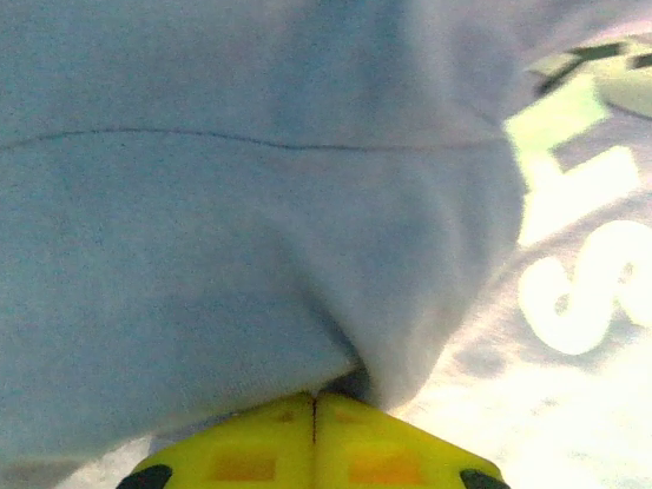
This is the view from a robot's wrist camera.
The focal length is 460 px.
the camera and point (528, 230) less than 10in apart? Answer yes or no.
yes
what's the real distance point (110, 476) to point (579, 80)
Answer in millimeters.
approx. 142mm
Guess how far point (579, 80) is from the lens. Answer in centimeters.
approx. 9.8cm
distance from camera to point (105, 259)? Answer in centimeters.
approx. 8.8cm
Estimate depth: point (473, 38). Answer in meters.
approx. 0.094m
